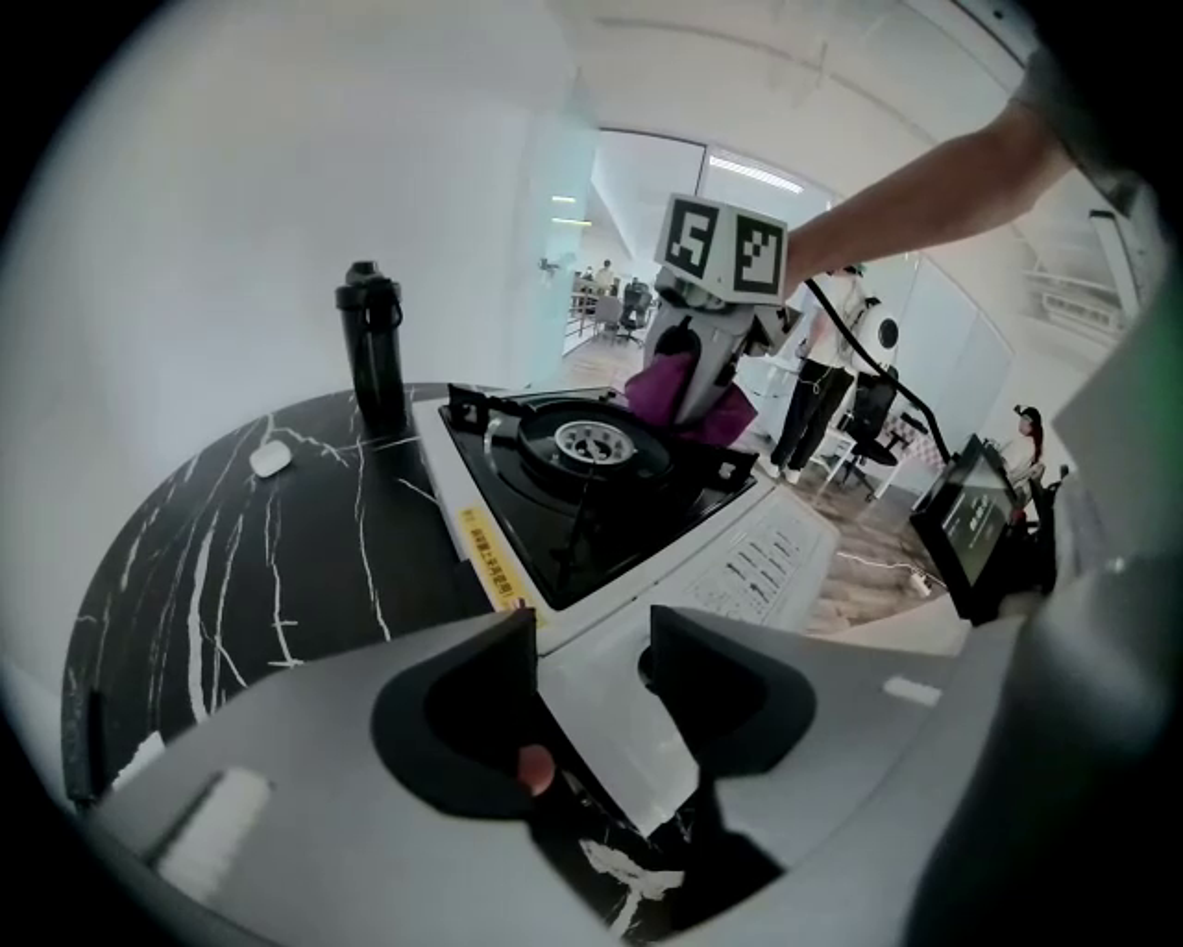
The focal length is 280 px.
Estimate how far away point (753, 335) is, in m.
0.204
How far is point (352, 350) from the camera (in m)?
0.280
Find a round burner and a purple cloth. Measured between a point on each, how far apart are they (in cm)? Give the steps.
Round burner: at (588, 442), depth ≈ 24.1 cm
Purple cloth: at (655, 389), depth ≈ 22.7 cm
Difference across the image ≈ 7.2 cm
Depth difference = 24.1 - 22.7 = 1.4 cm
Straight-line distance = sqrt(difference across the image^2 + depth difference^2) = sqrt(7.2^2 + 1.4^2) = 7.3 cm
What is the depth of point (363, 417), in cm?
34.3
